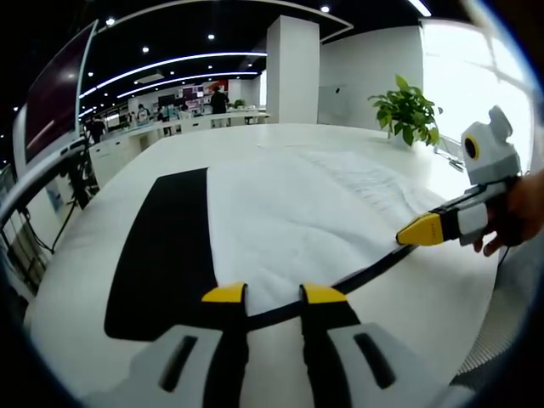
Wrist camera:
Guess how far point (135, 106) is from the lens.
About 12.7 feet
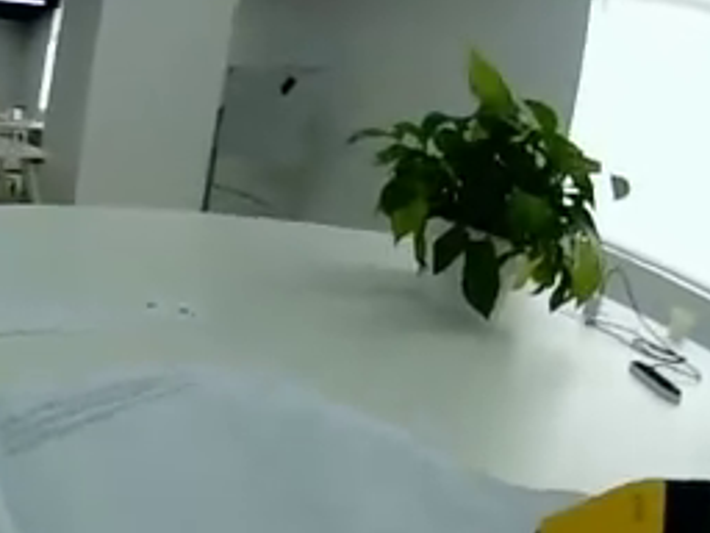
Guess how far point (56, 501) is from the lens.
About 0.7 feet
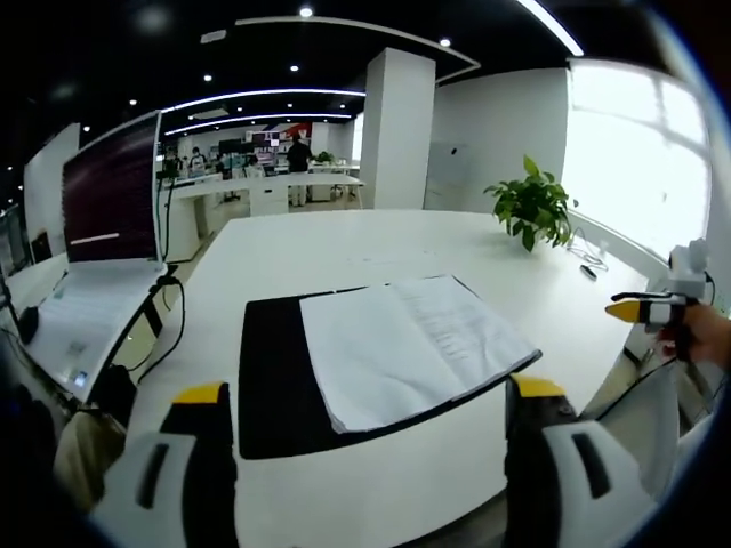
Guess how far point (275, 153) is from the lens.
About 14.0 feet
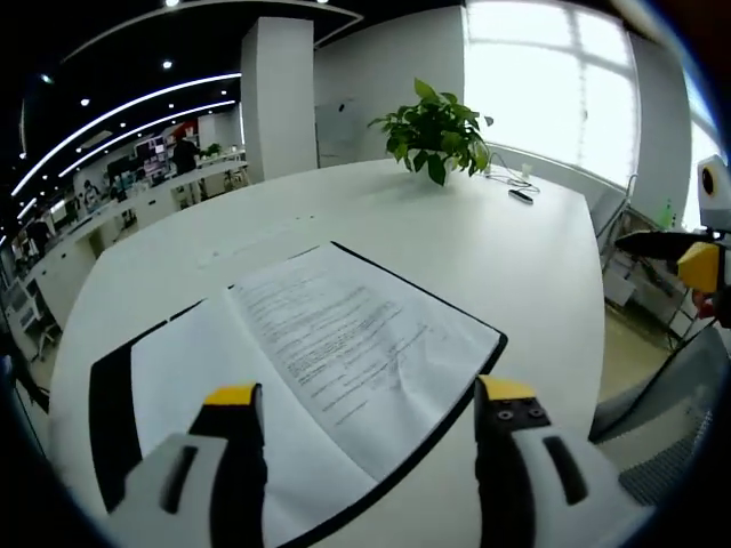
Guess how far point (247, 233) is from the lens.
About 1.5 feet
